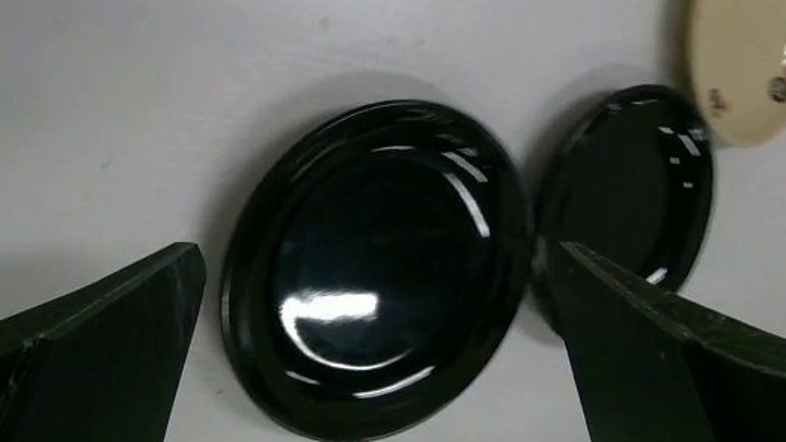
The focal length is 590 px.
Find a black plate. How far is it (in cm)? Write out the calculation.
Location: (378, 263)
Edge pixels: (295, 430), (454, 111)
Span in pixels = sqrt((454 - 295)**2 + (430 - 111)**2) = 356 px
True span ~ 14.5 cm
Depth = focal length * true span / span in pixels = 590 * 14.5 / 356 = 24.0 cm
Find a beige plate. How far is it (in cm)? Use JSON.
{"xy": [762, 23], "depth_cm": 37.5}
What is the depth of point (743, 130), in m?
0.375
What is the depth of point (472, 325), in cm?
28.4
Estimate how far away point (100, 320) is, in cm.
10.0
